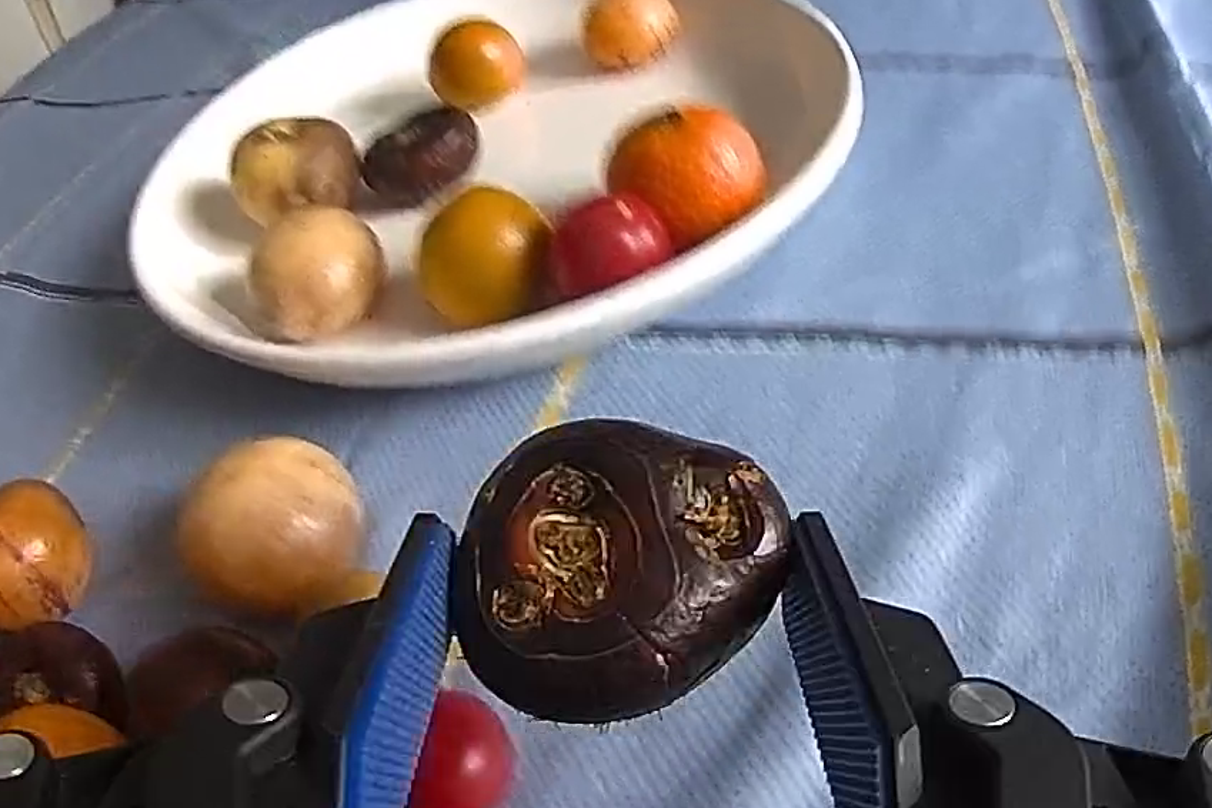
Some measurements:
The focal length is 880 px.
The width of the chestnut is 4 cm.
